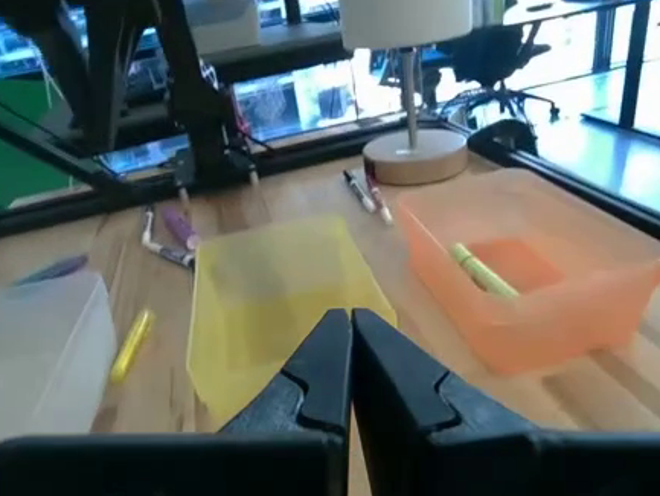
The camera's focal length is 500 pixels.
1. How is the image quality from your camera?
The picture is somewhat soft and hazy, with very bright areas in the background.
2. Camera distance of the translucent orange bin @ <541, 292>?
298 mm
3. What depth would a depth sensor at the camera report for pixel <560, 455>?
36 mm
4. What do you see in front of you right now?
I see a wooden table with translucent plastic bins, several markers and a lamp base on it, with my dark gripper in the foreground and an office-like room behind.
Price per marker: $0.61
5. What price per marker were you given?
$0.61
